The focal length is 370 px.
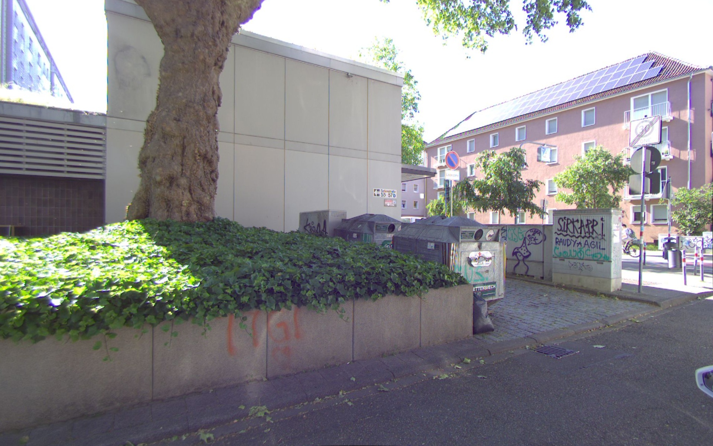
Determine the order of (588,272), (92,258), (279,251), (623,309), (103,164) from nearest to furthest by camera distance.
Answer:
(92,258), (279,251), (623,309), (588,272), (103,164)

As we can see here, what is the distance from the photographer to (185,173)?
6.54 metres

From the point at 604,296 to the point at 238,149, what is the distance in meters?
10.6

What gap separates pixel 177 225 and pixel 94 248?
1789mm

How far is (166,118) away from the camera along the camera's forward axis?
6.36 metres

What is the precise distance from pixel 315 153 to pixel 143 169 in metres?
6.99

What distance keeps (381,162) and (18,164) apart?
10828mm

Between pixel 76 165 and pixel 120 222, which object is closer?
pixel 120 222

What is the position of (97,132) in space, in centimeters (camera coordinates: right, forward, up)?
(-701, 977, 239)

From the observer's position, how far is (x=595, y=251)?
8.70 m

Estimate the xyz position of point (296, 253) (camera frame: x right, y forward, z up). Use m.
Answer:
(-0.83, 4.83, -0.35)

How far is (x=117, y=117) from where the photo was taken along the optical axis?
9.95 metres

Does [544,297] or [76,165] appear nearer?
[544,297]

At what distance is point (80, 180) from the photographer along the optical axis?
10.3m

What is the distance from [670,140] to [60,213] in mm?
36131

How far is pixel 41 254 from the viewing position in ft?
12.1

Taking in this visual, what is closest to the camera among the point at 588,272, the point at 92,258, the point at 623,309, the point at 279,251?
the point at 92,258

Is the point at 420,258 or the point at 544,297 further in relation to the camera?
the point at 544,297

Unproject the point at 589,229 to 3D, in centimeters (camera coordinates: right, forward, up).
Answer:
(551, 873, -10)

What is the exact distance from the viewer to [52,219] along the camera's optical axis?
32.7 feet

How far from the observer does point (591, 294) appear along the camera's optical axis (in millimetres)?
8270

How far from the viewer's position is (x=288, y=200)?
494 inches

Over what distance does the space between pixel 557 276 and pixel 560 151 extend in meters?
29.3
